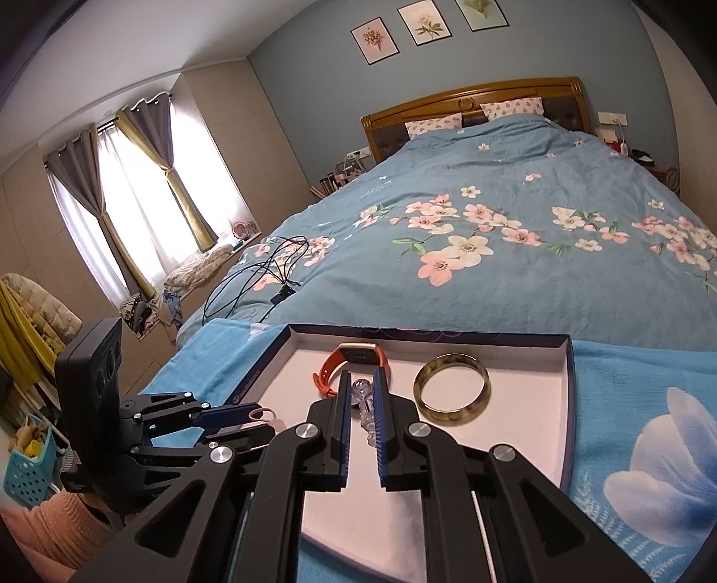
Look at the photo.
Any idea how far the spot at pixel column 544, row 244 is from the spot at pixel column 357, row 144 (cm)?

about 227.0 cm

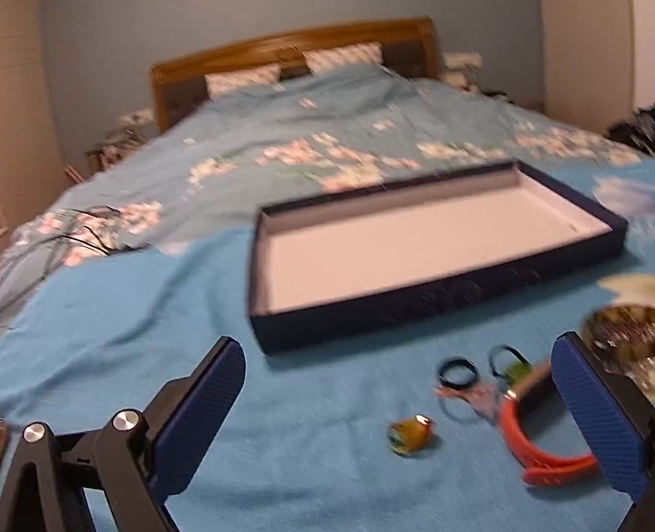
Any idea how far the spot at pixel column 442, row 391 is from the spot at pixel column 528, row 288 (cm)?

about 11.1 cm

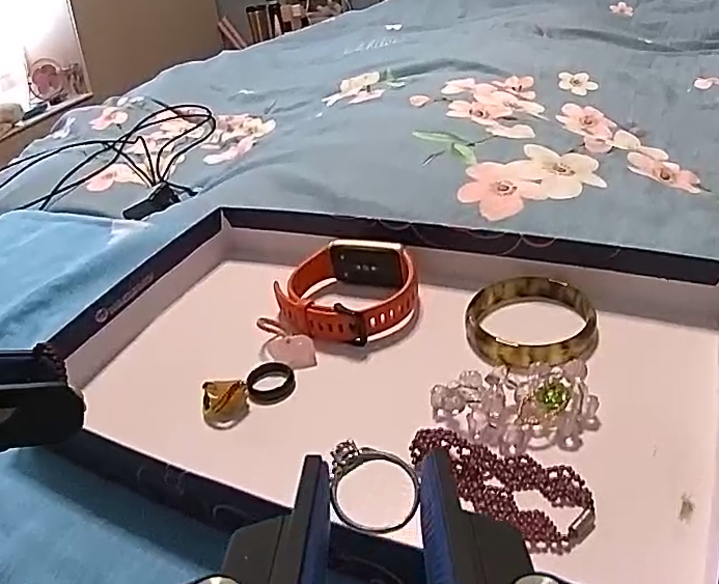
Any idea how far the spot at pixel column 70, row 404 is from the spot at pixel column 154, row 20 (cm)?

about 280.6 cm

